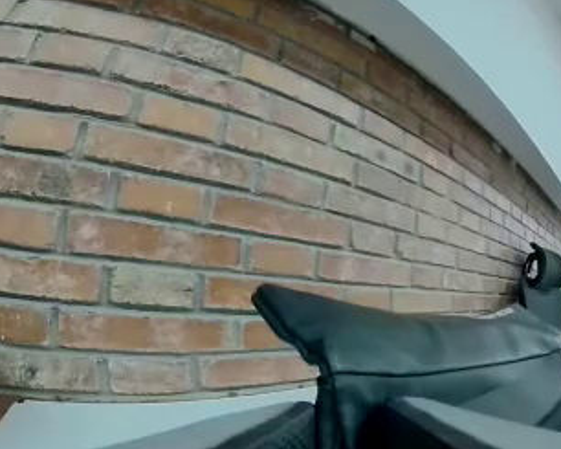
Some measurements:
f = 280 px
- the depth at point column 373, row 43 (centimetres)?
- 54.2cm
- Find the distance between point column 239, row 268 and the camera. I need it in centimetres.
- 40.4cm
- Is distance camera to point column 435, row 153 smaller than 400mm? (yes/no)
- no
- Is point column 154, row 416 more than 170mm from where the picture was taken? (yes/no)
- yes
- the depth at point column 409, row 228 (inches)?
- 21.6in
